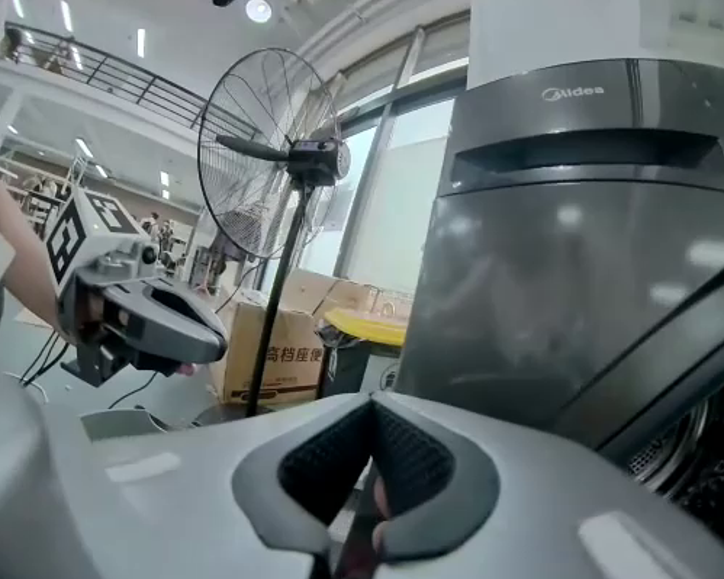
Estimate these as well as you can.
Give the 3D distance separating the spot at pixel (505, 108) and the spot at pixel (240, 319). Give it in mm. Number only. 969
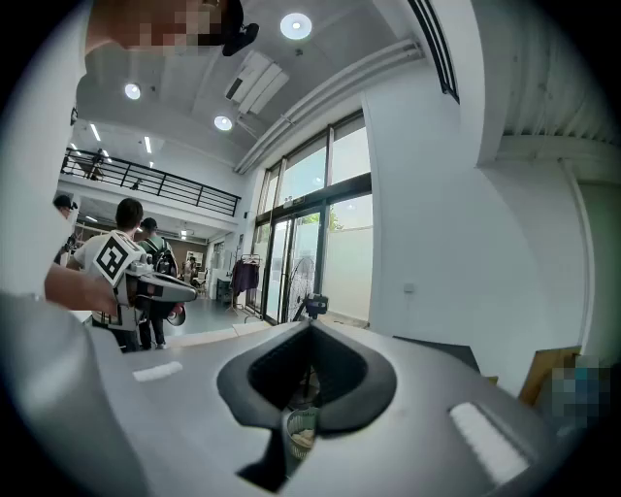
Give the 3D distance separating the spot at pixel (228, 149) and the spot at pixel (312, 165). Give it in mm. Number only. 3429
